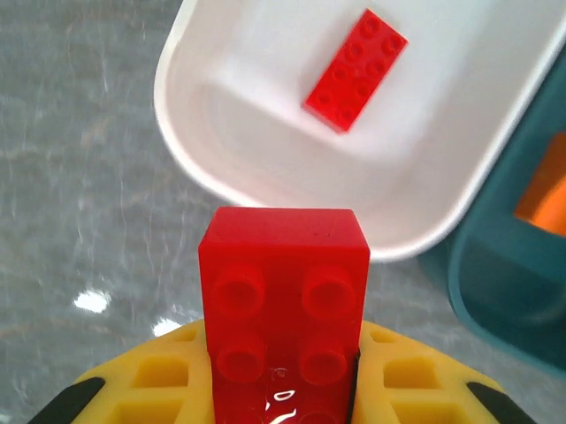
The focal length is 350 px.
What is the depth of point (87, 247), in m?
0.224
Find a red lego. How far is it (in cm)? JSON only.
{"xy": [372, 48], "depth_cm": 20.1}
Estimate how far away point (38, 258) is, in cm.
22.2
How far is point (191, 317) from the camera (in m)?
0.239
